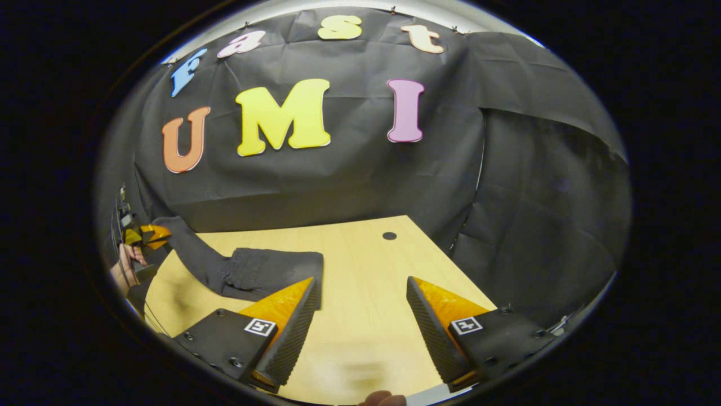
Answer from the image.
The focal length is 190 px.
How far is the spot at 266,237 beyond the spot at 288,83 as seen from the camera? Measure in cm. Leave out the unit.
=> 19.3
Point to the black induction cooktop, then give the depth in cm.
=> Not in frame.
